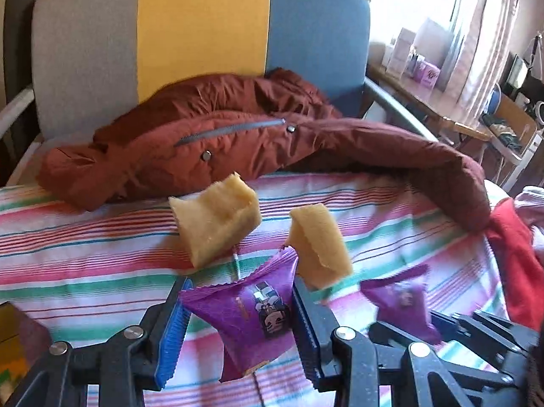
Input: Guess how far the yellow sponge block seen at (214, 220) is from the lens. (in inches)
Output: Looks like 8.4 inches.
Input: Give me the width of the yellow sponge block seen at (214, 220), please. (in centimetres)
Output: 7.0 centimetres wide.
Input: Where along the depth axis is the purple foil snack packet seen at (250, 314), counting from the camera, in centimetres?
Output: Roughly 10.2 centimetres from the viewpoint.
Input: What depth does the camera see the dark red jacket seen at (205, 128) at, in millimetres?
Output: Depth: 259 millimetres.
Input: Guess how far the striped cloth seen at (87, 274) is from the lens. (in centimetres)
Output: Around 21.2 centimetres.
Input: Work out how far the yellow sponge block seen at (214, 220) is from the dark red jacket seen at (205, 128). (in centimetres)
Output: ~10.6 centimetres
